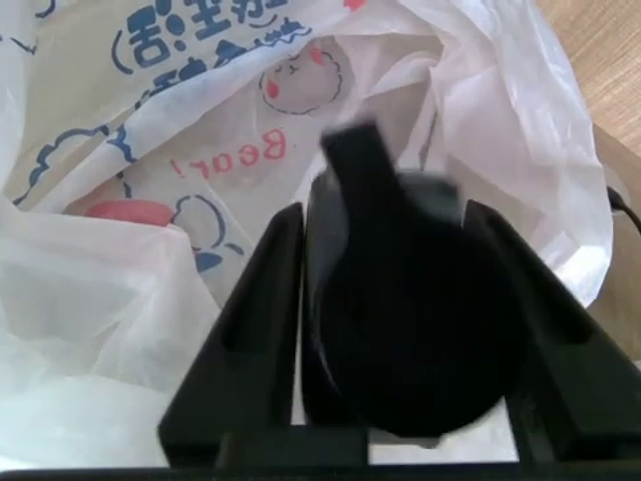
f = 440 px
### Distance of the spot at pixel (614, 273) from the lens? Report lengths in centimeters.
Roughly 32.3 centimeters from the viewpoint.

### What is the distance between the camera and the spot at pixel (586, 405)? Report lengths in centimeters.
It's 6.7 centimeters away.

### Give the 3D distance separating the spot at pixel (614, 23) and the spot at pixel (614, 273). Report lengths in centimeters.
Roughly 20.3 centimeters.

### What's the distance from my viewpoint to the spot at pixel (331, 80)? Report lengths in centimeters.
That's 27.8 centimeters.

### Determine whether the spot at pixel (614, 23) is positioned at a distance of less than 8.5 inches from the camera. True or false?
False

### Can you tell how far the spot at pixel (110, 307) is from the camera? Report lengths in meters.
Around 0.163 meters.

